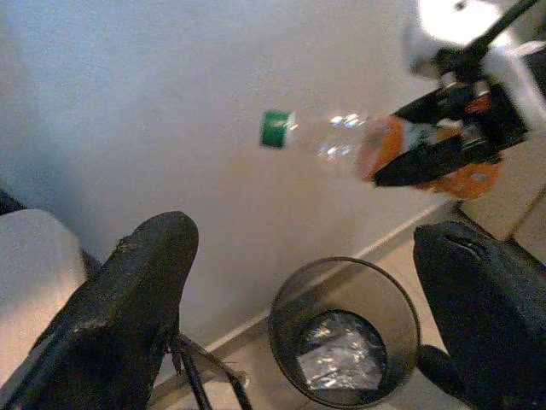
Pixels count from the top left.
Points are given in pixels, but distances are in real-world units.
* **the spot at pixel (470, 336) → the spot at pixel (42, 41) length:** 30.2 cm
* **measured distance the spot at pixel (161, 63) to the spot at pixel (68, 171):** 13.1 cm
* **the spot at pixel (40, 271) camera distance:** 20.6 cm
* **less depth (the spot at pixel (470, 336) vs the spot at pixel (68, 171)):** the spot at pixel (470, 336)
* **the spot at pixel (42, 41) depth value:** 24.3 cm
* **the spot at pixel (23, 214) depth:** 23.5 cm
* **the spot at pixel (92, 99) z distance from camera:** 28.9 cm
